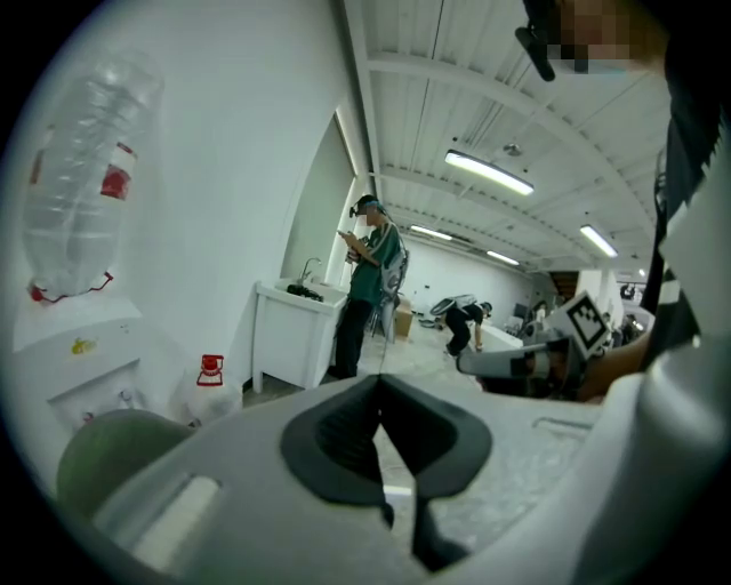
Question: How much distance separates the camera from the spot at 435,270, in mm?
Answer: I'd estimate 5599 millimeters.

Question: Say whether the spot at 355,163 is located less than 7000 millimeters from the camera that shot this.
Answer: Yes.

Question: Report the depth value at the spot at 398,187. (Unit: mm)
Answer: It's about 4300 millimeters away.

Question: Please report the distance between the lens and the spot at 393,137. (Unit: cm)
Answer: The spot at 393,137 sits about 247.1 centimeters away.

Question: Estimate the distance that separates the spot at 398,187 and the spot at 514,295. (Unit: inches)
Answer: I'd say 215.4 inches.

